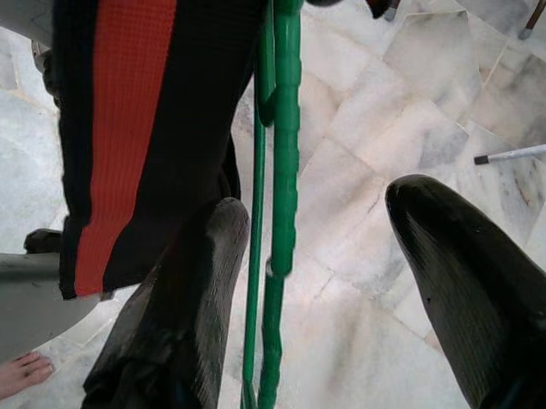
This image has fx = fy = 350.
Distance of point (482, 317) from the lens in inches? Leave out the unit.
2.5
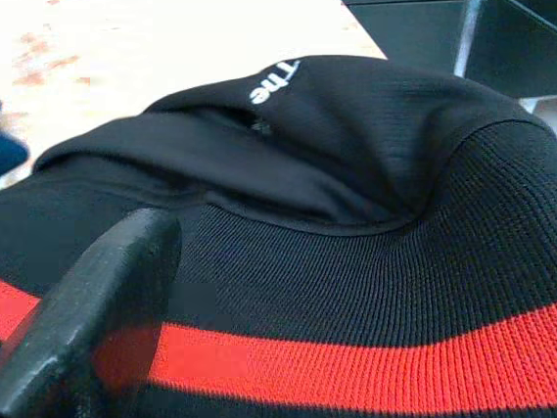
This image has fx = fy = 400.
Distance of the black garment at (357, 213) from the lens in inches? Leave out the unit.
5.3
